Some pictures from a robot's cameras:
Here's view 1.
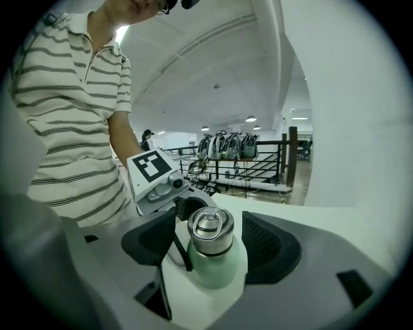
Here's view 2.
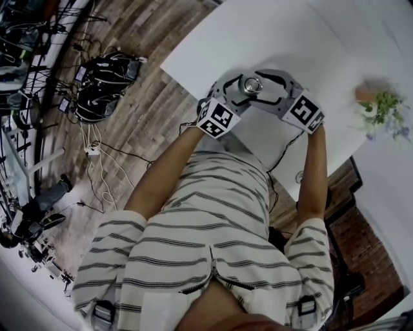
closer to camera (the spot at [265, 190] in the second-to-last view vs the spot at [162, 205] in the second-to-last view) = spot at [162, 205] in the second-to-last view
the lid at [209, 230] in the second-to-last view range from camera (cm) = 8.4
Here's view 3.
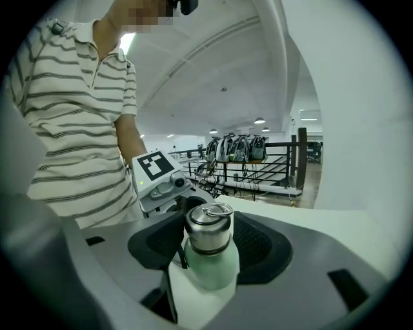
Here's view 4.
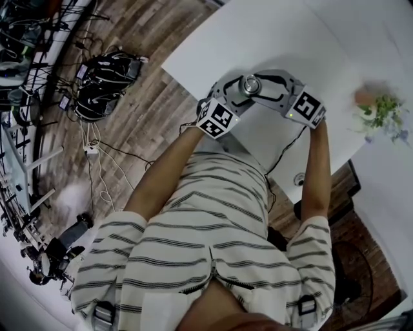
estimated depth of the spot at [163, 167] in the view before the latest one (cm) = 15.9
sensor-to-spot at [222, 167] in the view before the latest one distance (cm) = 221.3
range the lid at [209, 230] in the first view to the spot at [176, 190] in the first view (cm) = 9.3
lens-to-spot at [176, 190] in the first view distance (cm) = 15.7
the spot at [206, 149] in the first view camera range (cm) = 170.3
